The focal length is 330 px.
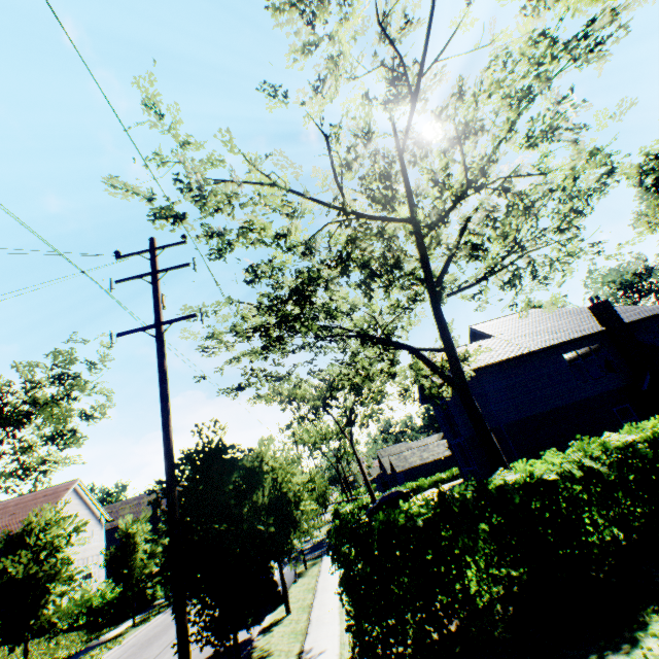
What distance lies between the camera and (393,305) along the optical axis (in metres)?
13.3

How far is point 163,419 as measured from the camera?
7566 mm

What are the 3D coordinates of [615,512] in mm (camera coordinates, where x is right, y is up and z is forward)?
(8408, -5378, 9695)

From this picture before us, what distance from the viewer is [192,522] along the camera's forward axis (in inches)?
325

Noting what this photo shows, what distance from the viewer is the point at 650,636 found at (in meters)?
5.46

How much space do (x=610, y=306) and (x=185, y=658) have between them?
86.4ft

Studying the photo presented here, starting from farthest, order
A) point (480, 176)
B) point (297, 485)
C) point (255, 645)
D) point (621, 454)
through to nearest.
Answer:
point (297, 485)
point (255, 645)
point (621, 454)
point (480, 176)

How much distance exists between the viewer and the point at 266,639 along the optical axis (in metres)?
11.8

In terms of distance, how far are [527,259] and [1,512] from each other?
5076cm

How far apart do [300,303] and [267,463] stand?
9.25 metres

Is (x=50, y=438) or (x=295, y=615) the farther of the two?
(x=50, y=438)

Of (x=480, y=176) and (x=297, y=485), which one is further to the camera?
(x=297, y=485)

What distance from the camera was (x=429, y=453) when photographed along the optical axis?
48656mm

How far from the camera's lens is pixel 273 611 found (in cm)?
1473

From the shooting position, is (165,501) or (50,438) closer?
(50,438)

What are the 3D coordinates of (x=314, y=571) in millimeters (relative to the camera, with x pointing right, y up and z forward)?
(-884, -14351, 19500)

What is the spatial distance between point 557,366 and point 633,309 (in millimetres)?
8095

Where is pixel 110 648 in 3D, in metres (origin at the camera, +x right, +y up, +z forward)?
(-11.29, -16.44, 17.00)

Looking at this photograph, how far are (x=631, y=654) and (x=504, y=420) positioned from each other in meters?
14.3

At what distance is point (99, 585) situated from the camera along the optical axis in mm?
35469

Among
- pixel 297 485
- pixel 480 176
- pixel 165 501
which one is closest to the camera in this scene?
pixel 480 176

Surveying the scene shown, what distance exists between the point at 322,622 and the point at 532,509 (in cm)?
867

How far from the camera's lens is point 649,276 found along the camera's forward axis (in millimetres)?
59500
